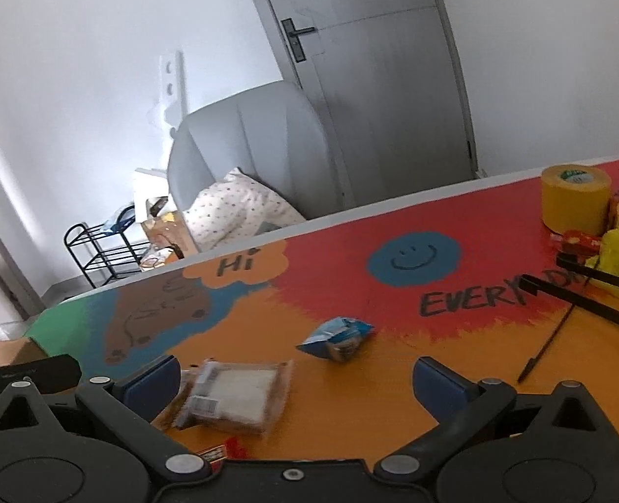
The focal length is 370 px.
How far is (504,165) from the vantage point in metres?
1.466

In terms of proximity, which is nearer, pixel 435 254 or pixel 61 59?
pixel 435 254

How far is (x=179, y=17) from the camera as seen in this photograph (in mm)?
1540

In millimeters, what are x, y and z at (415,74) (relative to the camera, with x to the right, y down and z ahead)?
(544, -903, 1665)

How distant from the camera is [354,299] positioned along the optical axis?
13.40 inches

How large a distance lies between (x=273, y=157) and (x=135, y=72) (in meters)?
1.312

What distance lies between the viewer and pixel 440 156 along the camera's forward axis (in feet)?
6.207

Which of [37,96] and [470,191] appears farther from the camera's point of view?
[37,96]

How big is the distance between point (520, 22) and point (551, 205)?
38.04 inches

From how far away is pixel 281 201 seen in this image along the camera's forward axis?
99.6cm

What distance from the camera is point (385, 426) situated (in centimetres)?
21.9

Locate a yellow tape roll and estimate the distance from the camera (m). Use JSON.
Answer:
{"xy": [576, 199], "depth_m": 0.281}

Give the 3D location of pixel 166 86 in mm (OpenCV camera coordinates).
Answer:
(-746, -880, 1700)

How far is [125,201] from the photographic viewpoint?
211.6 cm

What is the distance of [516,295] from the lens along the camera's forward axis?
0.274 meters

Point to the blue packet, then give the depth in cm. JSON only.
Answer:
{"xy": [337, 334], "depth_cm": 25.5}

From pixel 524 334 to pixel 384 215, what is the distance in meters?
0.252

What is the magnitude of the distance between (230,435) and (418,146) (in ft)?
6.207

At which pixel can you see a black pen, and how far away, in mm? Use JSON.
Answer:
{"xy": [546, 344], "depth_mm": 220}

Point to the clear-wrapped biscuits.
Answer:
[234, 396]

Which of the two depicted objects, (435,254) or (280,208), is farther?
(280,208)
